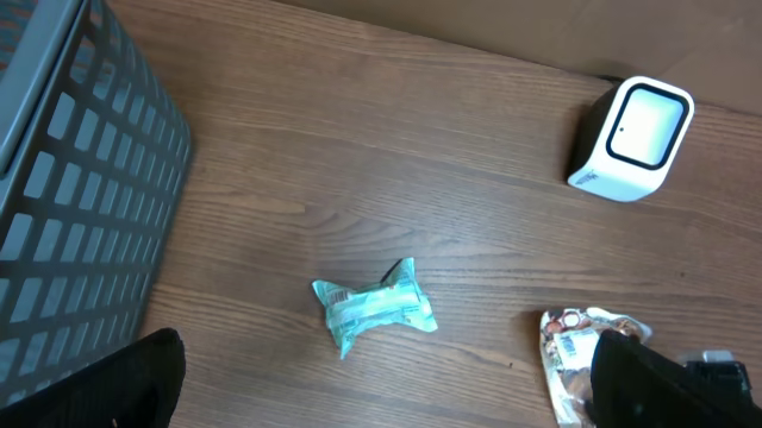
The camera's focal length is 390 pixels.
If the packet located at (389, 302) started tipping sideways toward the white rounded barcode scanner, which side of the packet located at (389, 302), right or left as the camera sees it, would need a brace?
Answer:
Right.
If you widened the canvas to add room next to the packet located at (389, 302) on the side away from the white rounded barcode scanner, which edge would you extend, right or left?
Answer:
Left.
